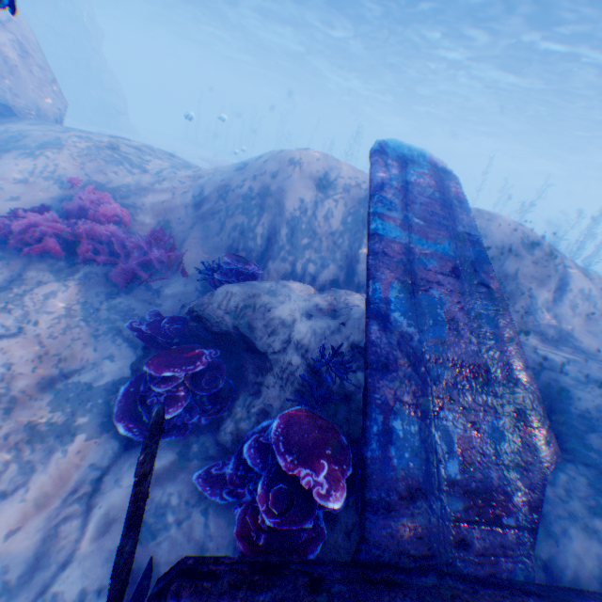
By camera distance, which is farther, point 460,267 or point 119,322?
point 119,322

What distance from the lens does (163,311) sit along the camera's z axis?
6.00 metres

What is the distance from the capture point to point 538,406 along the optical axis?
3.89 meters

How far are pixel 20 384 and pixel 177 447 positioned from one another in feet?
7.75

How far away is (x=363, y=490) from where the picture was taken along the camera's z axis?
10.0ft

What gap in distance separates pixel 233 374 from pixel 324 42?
33.6m

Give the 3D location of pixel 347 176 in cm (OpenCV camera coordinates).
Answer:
(122, -326, 786)

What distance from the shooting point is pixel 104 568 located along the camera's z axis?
9.42ft

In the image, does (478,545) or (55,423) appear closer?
(478,545)

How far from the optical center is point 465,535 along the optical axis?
120 inches

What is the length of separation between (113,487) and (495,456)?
14.3ft

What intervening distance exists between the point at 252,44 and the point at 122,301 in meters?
40.9

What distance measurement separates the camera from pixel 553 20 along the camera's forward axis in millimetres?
15312

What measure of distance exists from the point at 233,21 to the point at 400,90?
18766 mm

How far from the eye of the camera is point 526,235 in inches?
289

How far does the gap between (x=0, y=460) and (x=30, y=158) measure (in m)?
7.67

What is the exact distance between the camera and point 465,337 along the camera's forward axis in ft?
13.2

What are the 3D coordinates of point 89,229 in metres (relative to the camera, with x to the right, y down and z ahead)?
(-4.34, -1.46, 6.18)

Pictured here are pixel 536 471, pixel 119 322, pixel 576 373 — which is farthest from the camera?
pixel 119 322

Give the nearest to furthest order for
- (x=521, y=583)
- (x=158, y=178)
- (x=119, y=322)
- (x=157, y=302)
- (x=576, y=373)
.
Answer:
(x=521, y=583) → (x=576, y=373) → (x=119, y=322) → (x=157, y=302) → (x=158, y=178)

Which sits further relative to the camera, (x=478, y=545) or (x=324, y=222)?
(x=324, y=222)

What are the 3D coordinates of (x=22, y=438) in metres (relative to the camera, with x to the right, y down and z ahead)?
(-3.32, 1.64, 3.58)

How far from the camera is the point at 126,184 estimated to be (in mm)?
7910
